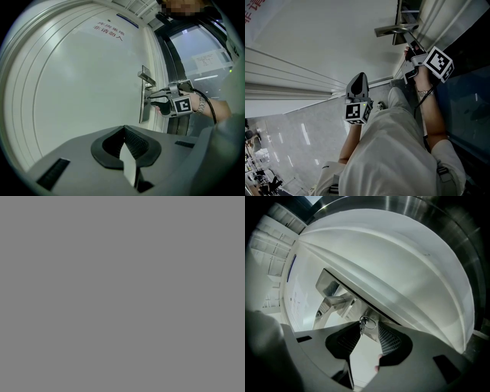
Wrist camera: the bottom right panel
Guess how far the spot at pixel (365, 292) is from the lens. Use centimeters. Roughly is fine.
12 cm
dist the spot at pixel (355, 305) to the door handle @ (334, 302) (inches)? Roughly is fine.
2 in
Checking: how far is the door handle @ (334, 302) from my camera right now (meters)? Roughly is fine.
0.09 m
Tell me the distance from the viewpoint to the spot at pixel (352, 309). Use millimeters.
125 mm
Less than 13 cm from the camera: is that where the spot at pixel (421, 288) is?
Yes
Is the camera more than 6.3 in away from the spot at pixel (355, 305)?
No
